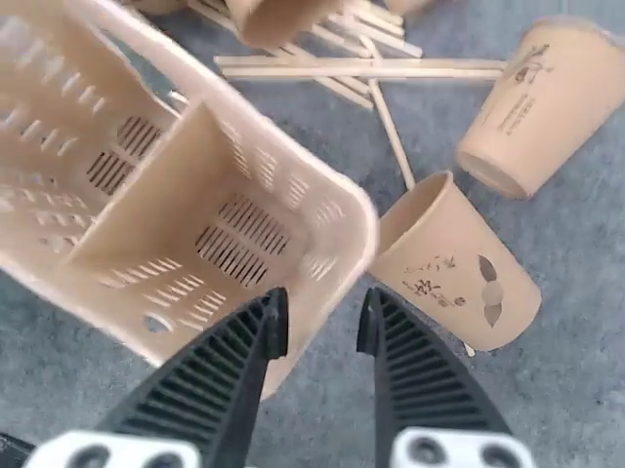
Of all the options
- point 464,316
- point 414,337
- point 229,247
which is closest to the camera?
point 414,337

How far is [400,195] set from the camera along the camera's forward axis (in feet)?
0.950

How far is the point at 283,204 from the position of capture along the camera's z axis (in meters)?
0.272

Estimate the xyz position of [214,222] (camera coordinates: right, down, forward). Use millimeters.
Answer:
(-68, -7, 276)

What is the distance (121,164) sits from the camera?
0.271m

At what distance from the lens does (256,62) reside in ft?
0.921

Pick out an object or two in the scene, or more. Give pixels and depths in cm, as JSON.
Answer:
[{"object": "cup", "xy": [453, 268], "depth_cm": 22.4}]

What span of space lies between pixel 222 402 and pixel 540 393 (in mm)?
275

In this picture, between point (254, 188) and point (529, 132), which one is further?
point (254, 188)

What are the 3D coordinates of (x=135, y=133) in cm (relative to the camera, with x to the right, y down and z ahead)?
(-11.5, -6.3, 27.3)

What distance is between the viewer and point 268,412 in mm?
277

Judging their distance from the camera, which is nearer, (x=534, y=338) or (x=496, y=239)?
(x=496, y=239)

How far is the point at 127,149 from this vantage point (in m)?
0.272

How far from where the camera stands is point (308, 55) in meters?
0.284

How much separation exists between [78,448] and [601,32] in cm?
28.7

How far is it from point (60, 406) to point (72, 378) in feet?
0.058

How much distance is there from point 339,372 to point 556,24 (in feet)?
0.792

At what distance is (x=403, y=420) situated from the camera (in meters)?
0.084
